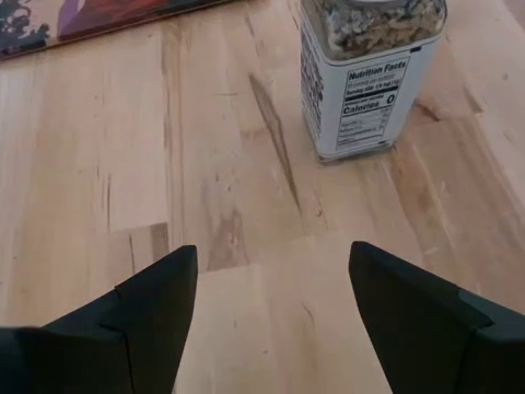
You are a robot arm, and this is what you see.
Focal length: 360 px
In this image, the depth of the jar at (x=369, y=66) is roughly 12.8cm.
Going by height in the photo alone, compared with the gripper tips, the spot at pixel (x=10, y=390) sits lower.
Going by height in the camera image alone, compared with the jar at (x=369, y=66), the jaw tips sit lower.
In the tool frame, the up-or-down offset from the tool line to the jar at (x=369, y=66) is 5.7cm up.
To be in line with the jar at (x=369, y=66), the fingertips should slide 3.5cm to the right.
